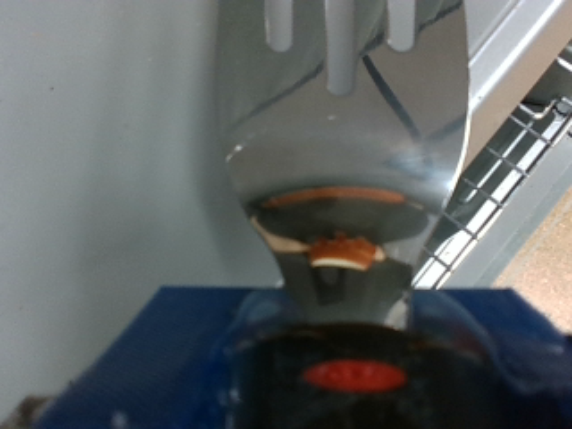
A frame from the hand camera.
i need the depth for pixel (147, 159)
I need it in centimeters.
14.6
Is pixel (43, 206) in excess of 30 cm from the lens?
No.
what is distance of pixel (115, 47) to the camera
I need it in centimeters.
15.2
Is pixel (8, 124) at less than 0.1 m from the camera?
No.
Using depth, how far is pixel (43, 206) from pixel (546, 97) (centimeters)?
22.1
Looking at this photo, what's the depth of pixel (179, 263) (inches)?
5.6
